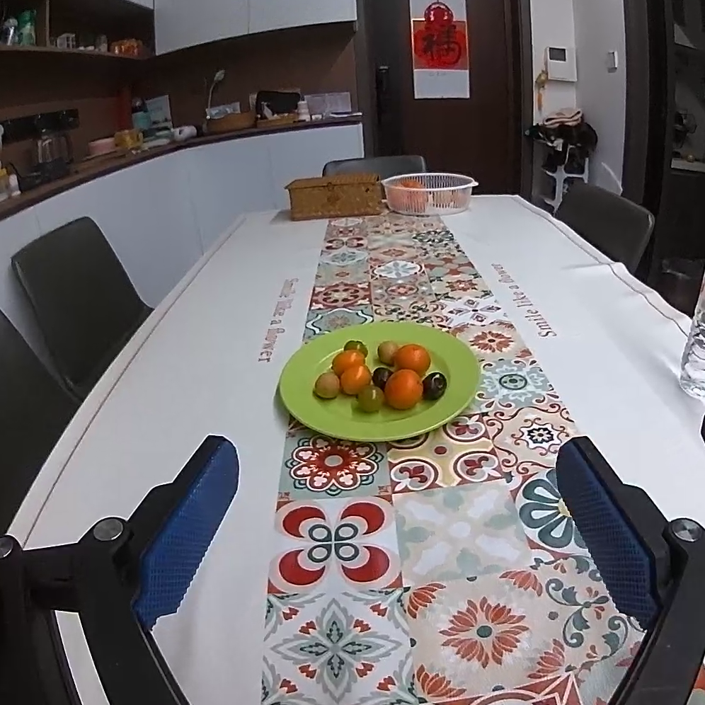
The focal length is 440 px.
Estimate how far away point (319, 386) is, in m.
0.450
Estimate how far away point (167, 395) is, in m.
0.480
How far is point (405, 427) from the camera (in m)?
0.401
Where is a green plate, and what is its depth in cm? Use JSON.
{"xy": [337, 417], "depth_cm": 42.7}
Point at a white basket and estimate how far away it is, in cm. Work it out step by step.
Position in the image: (411, 193)
Opposite edges: (385, 194), (471, 194)
Span in the image = 471 - 385 = 86 px
Real span ~ 23.3 cm
Depth = focal length * real span / span in the image = 440 * 23.3 / 86 = 119.2 cm
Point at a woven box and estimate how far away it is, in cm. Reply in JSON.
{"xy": [352, 193], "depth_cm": 113.5}
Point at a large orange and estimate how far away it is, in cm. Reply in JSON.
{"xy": [403, 388], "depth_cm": 42.5}
